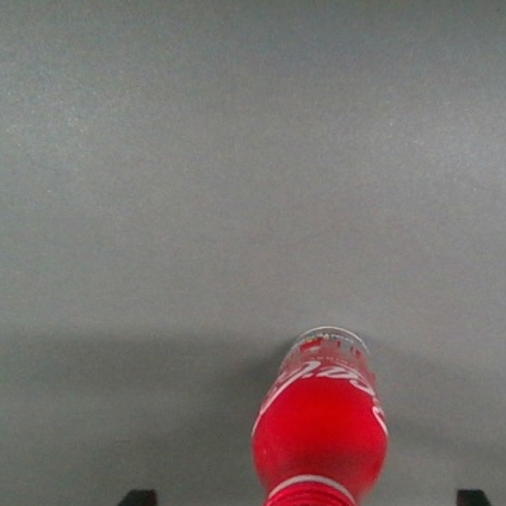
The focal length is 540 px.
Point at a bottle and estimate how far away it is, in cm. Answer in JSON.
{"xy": [320, 429], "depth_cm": 16.6}
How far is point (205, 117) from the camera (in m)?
0.285
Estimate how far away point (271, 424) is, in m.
0.177
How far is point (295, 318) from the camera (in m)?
0.303
